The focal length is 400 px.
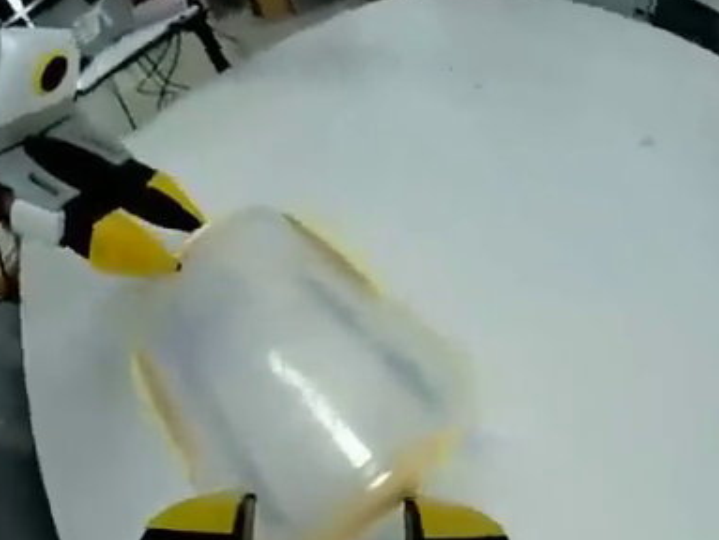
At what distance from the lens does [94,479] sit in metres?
0.20

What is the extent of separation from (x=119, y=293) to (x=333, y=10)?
465.9 centimetres

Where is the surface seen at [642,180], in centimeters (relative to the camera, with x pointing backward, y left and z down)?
(-27.4, -24.5, -8.6)

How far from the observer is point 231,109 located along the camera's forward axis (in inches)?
20.73

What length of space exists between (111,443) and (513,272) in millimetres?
297

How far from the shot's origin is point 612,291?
0.22 meters

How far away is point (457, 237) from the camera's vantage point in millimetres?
271

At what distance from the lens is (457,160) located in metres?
0.33

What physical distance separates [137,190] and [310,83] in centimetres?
38.3

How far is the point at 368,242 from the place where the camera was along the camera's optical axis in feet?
0.94

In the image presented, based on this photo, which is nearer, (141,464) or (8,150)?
(8,150)

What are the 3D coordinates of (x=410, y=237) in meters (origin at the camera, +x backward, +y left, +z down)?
(-0.281, -0.036, -0.024)

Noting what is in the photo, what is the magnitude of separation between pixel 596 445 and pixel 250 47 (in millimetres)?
4274

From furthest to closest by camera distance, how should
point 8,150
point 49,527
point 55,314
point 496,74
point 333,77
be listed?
point 333,77, point 496,74, point 55,314, point 49,527, point 8,150

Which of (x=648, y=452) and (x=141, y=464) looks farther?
(x=141, y=464)

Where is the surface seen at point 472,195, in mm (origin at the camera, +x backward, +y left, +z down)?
(-296, -87, -58)

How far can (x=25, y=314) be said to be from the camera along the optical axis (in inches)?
13.79

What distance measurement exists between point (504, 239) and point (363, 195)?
0.12m

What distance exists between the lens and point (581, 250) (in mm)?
243

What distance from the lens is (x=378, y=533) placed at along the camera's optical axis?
161 mm

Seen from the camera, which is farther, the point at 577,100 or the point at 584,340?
the point at 577,100

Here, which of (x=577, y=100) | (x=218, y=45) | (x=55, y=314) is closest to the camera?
(x=55, y=314)

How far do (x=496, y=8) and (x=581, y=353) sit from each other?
763 mm
